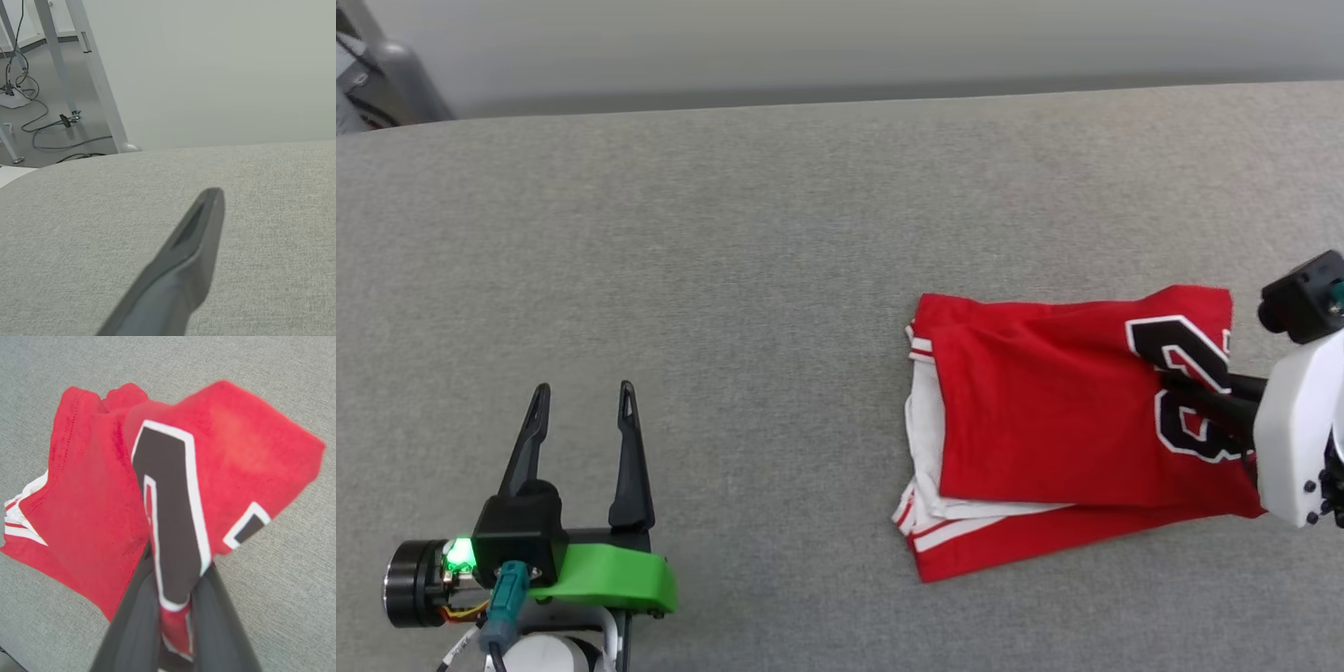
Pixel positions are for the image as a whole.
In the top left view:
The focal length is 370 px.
**camera to pixel (124,218) distance pls
[millimetres]**
339 mm

**camera to pixel (322,36) distance pls
[millimetres]**
525 mm

**camera to pixel (296,317) distance pls
[millimetres]**
203 mm

